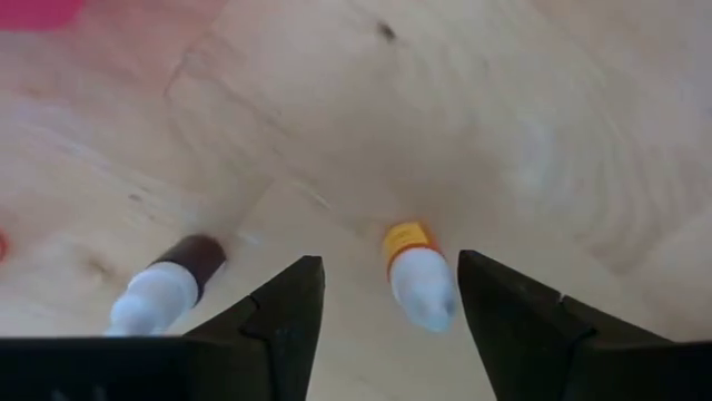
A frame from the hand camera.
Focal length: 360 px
Query: Camera-wise, the point at (540,145) or the point at (498,275), which is closer?
1: the point at (540,145) 2: the point at (498,275)
Result: 2
Query: Camera-wise, the orange dropper bottle located at (417,277) or the point at (613,202), which is closer?
1: the orange dropper bottle located at (417,277) 2: the point at (613,202)
Result: 1
Query: Camera-wise, the point at (296,285) or the point at (69,123), which is closer?
1: the point at (296,285) 2: the point at (69,123)
Result: 1
Query: Let me know whether the point at (170,60) is farther from the camera than 0.06 m.
1: Yes 2: No
Result: 1
Query: From the point at (170,60), how far is the orange dropper bottle located at (417,277)?
1: 0.103 m 2: 0.063 m
Result: 1
